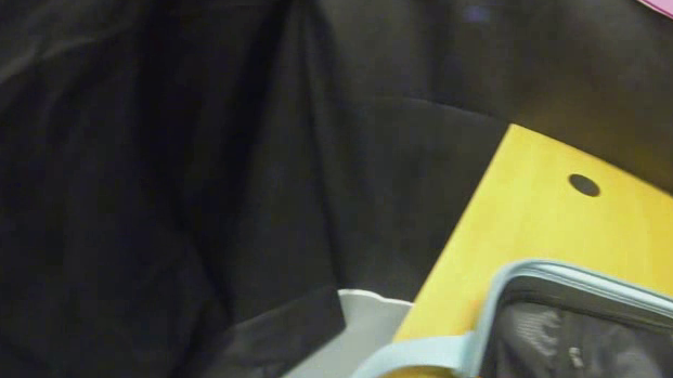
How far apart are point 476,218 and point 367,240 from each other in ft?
1.713

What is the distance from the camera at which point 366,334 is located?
90.8 centimetres

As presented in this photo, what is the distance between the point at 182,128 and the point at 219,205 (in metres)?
0.173

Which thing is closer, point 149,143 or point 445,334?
point 445,334

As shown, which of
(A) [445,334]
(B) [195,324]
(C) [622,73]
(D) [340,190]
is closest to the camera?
(A) [445,334]

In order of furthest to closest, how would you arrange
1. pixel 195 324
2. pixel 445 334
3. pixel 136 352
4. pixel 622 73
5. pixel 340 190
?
pixel 340 190
pixel 195 324
pixel 136 352
pixel 622 73
pixel 445 334

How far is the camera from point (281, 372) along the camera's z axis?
79.9 centimetres

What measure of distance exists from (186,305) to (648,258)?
711 mm

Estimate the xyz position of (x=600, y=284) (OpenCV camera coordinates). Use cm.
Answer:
(19.6, 7.4, 19.4)

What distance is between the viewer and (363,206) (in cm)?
78.6

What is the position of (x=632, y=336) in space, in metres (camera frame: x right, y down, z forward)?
(0.227, 0.120, 0.171)

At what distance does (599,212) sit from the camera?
0.357 meters

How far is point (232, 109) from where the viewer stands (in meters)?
0.500

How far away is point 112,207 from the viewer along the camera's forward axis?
366 mm

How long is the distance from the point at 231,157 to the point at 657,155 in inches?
27.66

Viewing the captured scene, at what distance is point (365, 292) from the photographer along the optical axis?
1.003 m

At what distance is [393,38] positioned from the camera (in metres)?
0.536

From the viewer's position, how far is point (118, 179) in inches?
14.39

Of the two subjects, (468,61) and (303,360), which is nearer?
(468,61)

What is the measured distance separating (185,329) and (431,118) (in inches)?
24.80

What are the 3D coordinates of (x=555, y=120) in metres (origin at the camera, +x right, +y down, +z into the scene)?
(0.353, -0.145, 0.485)

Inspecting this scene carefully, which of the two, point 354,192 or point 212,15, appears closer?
point 212,15

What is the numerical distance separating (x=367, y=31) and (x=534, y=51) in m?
0.271
